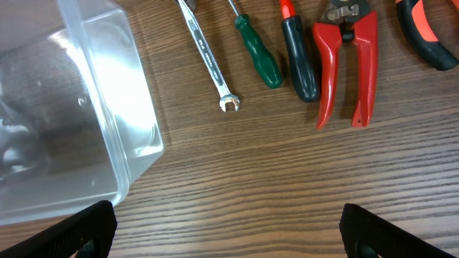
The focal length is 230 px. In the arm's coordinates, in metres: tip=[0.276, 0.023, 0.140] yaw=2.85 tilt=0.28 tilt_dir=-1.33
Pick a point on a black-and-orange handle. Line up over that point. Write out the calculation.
Black-and-orange handle: pixel (423, 36)
Where the gripper would land: (249, 134)
Offset right in the image ≈ 0.139 m
Offset up in the image ≈ 0.092 m
Image right, in the arm's axes = (cos(yaw), sin(yaw)) = (cos(2.85), sin(2.85)) = (-0.958, 0.287)
Image up, in the arm's axes = (-sin(yaw), cos(yaw)) = (-0.287, -0.958)
Move = offset right × image right + offset up × image up = 0.139 × (-0.958, 0.287) + 0.092 × (-0.287, -0.958) = (-0.160, -0.048) m
Target = tip + move = (0.276, 0.023) + (-0.160, -0.048) = (0.116, -0.025) m
Length of the move = √((-0.160)² + (-0.048)²) = 0.167 m
Lined up to begin with (within 0.02 m)? 0.167 ≥ 0.02, so no
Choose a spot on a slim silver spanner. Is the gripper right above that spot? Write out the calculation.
Slim silver spanner: pixel (208, 61)
Where the gripper would land: (249, 134)
Offset right in the image ≈ -0.040 m
Offset up in the image ≈ 0.074 m
Image right, in the arm's axes = (cos(yaw), sin(yaw)) = (cos(2.85), sin(2.85)) = (-0.958, 0.287)
Image up, in the arm's axes = (-sin(yaw), cos(yaw)) = (-0.287, -0.958)
Move = offset right × image right + offset up × image up = -0.040 × (-0.958, 0.287) + 0.074 × (-0.287, -0.958) = (0.017, -0.082) m
Target = tip + move = (0.276, 0.023) + (0.017, -0.082) = (0.293, -0.059) m
Length of the move = √(0.017² + (-0.082)²) = 0.084 m
Lined up (within 0.02 m)? 0.084 ≥ 0.02, so no
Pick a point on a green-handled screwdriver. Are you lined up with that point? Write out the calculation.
Green-handled screwdriver: pixel (256, 53)
Where the gripper would land: (249, 134)
Offset right in the image ≈ 0.005 m
Offset up in the image ≈ 0.080 m
Image right, in the arm's axes = (cos(yaw), sin(yaw)) = (cos(2.85), sin(2.85)) = (-0.958, 0.287)
Image up, in the arm's axes = (-sin(yaw), cos(yaw)) = (-0.287, -0.958)
Move = offset right × image right + offset up × image up = 0.005 × (-0.958, 0.287) + 0.080 × (-0.287, -0.958) = (-0.028, -0.075) m
Target = tip + move = (0.276, 0.023) + (-0.028, -0.075) = (0.248, -0.052) m
Length of the move = √((-0.028)² + (-0.075)²) = 0.080 m
Lined up (within 0.02 m)? 0.080 ≥ 0.02, so no
